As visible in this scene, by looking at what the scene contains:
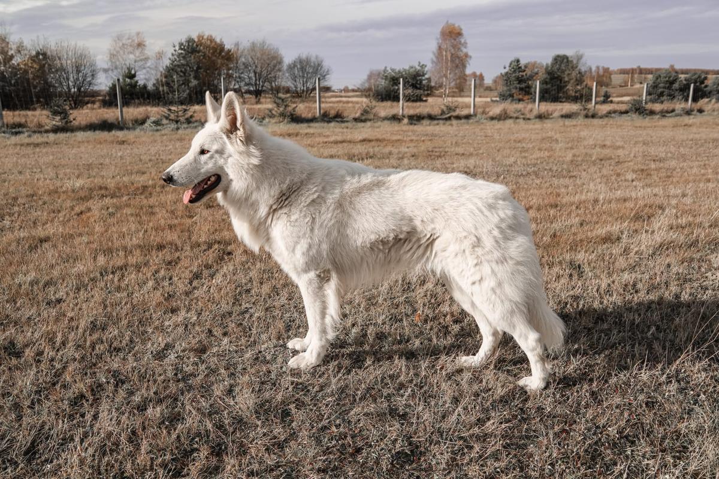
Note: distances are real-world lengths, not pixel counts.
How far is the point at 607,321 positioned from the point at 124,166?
10778 mm

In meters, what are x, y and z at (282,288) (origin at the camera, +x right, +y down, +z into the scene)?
(-0.82, 0.53, 4.89)

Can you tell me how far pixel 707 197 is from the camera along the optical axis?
8.00 m

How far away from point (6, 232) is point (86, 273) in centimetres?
230

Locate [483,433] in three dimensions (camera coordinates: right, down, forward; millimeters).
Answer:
(774, 1217, 2881)

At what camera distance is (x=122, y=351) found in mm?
3738

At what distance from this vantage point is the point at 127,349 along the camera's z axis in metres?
3.76

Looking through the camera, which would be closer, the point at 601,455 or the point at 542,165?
the point at 601,455

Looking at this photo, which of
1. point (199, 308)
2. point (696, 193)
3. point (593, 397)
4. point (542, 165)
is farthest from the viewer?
point (542, 165)

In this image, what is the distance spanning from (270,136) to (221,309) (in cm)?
174

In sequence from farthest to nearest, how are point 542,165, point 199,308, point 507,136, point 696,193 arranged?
1. point 507,136
2. point 542,165
3. point 696,193
4. point 199,308

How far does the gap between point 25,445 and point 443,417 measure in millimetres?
2536

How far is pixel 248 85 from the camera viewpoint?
38.7m

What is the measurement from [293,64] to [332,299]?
40.9m

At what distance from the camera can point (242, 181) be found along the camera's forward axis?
11.8 ft

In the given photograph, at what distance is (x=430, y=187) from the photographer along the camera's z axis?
3.27 metres

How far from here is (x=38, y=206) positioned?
25.2ft

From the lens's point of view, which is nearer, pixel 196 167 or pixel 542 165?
pixel 196 167

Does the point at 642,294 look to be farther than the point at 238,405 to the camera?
Yes

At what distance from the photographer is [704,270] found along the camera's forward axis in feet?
16.6

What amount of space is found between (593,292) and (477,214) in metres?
2.34

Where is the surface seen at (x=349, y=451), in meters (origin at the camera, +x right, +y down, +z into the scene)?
(-0.06, 1.27, 2.75)

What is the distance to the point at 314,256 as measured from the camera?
346 cm
